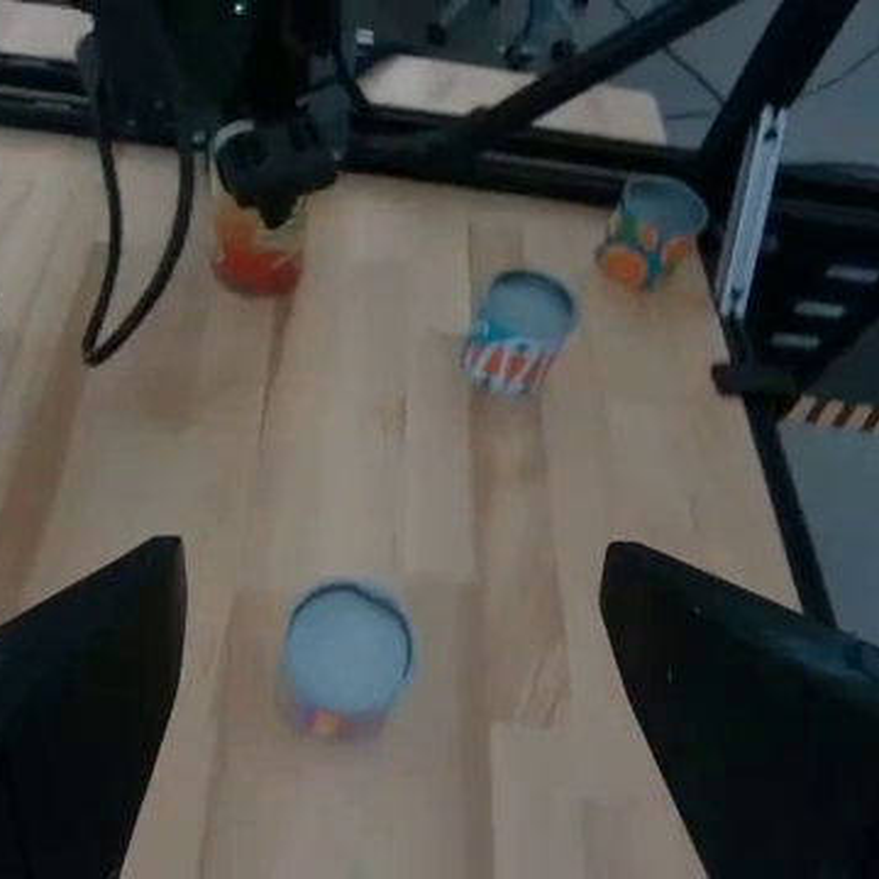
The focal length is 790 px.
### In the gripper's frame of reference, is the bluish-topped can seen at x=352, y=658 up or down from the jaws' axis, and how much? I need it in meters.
down 0.166

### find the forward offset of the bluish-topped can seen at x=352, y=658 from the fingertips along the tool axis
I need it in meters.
0.220

